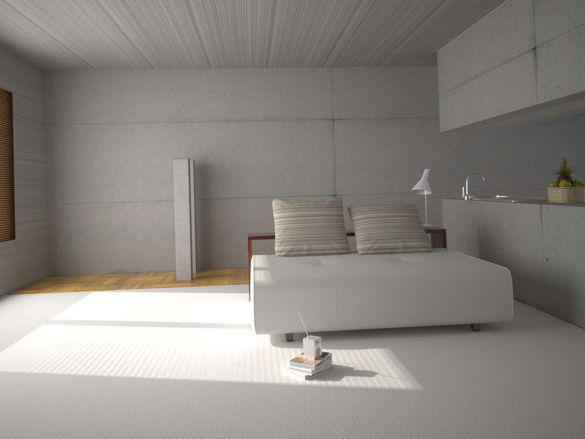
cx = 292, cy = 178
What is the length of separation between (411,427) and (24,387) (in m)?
2.44

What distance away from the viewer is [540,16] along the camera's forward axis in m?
4.71

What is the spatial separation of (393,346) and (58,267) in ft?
19.0

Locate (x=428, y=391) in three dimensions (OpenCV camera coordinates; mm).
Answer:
(817, 1272, 3029)

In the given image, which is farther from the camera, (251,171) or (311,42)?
(251,171)

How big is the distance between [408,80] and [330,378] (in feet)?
19.5

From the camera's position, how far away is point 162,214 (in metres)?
7.85

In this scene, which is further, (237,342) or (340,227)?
(340,227)

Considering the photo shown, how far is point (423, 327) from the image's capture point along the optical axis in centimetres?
436

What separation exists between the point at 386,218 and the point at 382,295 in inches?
60.0

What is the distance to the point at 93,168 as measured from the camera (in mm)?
7775

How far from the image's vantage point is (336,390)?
3.08 m

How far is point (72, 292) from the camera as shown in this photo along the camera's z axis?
20.9 ft

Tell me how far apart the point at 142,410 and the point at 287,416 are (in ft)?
2.75

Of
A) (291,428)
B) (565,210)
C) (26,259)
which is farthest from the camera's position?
(26,259)

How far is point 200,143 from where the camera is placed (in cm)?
791

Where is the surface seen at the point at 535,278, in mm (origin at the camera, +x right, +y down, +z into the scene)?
(2369, 970, 4921)

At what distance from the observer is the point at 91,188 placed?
306 inches

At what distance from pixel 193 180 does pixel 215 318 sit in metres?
3.05

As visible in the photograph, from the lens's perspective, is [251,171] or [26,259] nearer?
[26,259]

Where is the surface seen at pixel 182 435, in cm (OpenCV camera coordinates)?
(-56, 130, 257)

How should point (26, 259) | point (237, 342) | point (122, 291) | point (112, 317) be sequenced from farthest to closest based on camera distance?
1. point (26, 259)
2. point (122, 291)
3. point (112, 317)
4. point (237, 342)

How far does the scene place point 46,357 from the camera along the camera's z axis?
12.7 feet
